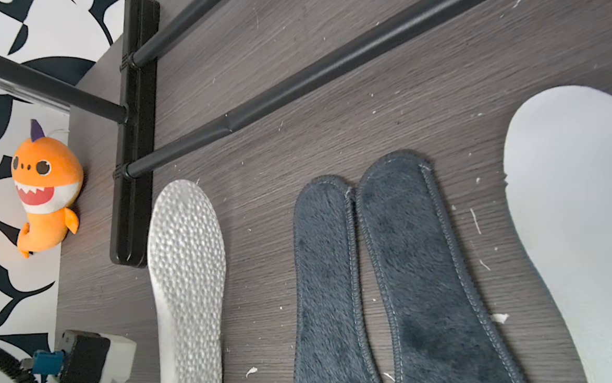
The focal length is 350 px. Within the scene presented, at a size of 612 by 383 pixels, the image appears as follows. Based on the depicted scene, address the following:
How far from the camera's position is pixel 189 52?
0.485 m

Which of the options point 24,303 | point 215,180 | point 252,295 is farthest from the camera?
point 24,303

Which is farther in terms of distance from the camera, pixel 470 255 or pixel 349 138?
pixel 349 138

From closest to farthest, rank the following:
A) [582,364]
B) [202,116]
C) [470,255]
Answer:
[582,364] → [470,255] → [202,116]

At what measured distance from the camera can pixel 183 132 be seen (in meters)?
0.458

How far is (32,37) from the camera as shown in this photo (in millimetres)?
658

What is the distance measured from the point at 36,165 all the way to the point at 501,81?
2.163 ft

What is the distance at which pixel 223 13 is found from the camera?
0.451 metres

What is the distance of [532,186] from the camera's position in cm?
20.0

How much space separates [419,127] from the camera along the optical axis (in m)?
0.260

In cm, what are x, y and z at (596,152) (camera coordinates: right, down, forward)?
(14.8, -1.7, 18.7)

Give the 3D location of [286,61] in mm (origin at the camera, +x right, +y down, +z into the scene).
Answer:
(-20, -118, 362)

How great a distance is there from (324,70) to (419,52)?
0.073 m

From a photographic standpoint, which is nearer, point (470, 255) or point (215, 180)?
point (470, 255)

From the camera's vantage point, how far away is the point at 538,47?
225 millimetres

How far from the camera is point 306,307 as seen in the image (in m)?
0.281

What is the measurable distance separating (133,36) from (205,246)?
1.153 ft

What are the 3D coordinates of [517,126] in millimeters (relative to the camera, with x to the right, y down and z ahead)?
(120, -33, 209)

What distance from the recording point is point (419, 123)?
0.261m

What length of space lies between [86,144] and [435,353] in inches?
27.25

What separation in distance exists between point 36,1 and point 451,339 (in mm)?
759

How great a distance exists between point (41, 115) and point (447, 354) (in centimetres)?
88.5

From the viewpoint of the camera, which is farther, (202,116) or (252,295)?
(202,116)
